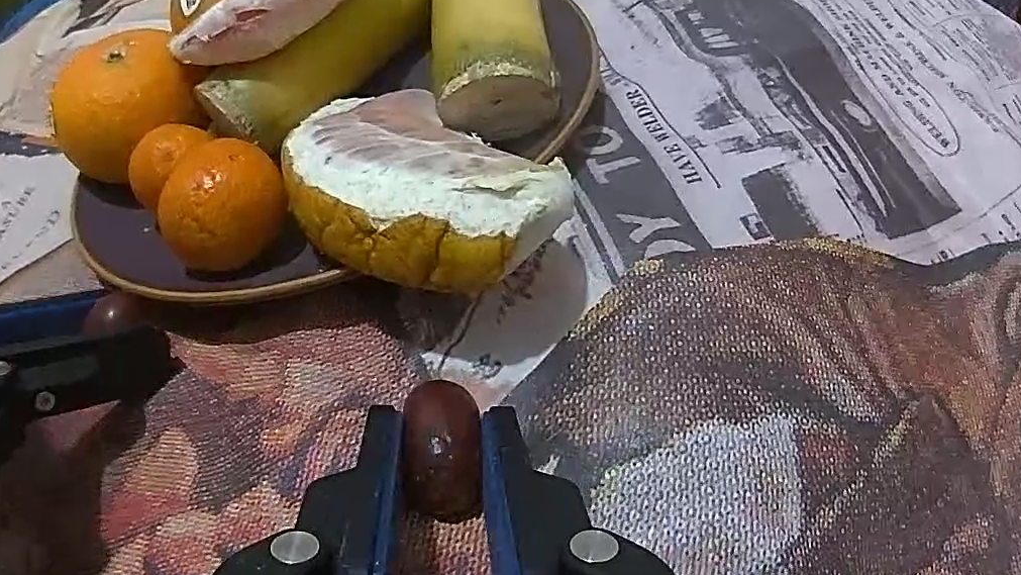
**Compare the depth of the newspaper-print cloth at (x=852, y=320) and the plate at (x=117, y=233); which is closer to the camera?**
newspaper-print cloth

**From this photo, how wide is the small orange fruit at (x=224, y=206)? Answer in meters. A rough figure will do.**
0.04

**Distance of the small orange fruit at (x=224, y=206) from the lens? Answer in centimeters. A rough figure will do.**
15

